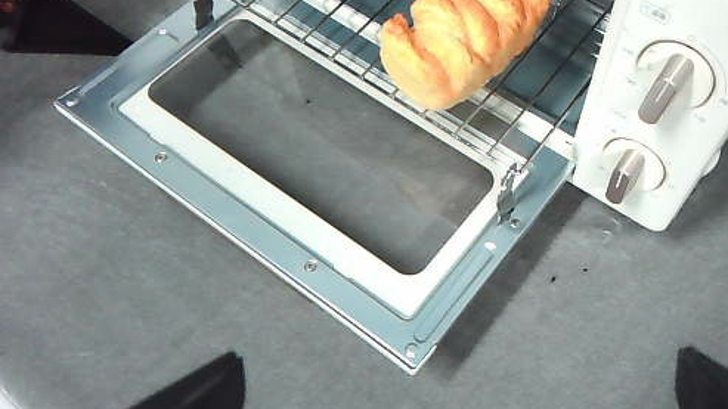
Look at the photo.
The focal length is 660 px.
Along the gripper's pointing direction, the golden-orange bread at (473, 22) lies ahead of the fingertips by 27 cm.
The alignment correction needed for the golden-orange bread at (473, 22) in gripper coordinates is 1 cm to the right and 4 cm up.
